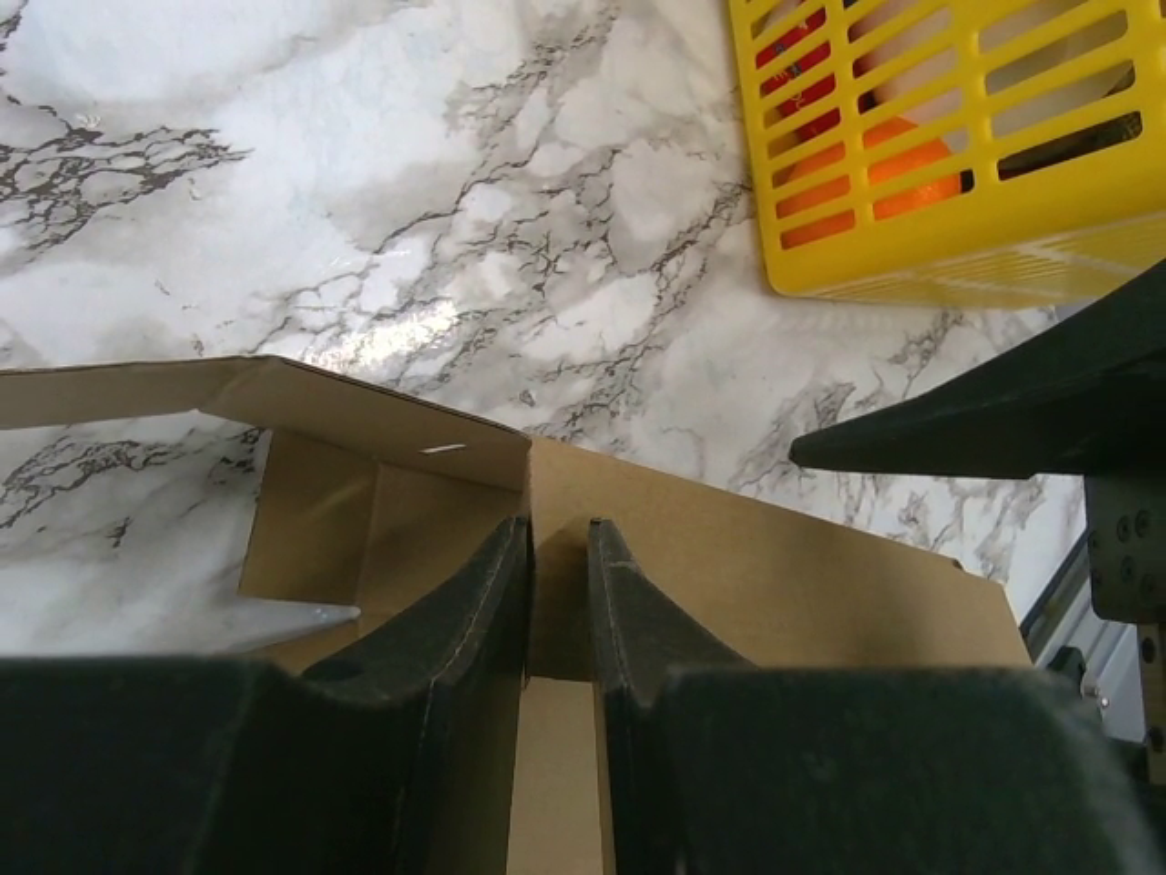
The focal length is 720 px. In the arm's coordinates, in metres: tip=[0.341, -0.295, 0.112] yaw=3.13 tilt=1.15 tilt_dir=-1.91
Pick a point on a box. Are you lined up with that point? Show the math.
Box: pixel (387, 483)
Where the gripper would land if lowered straight down: (557, 536)
Error right in the image ≈ -0.003 m
Error up in the image ≈ 0.020 m
Image right, in the arm's axes = (cos(yaw), sin(yaw)) = (cos(3.13), sin(3.13)) = (-1.000, 0.012)
Image up, in the arm's axes = (-sin(yaw), cos(yaw)) = (-0.012, -1.000)
Move = error right × image right + error up × image up = -0.003 × (-1.000, 0.012) + 0.020 × (-0.012, -1.000) = (0.003, -0.020) m
Goal = tip + move = (0.341, -0.295) + (0.003, -0.020) = (0.344, -0.315) m
Length of the move = √(0.003² + (-0.020)²) = 0.02022 m
Lined up (within 0.02 m)? 0.02022 ≥ 0.02, so no
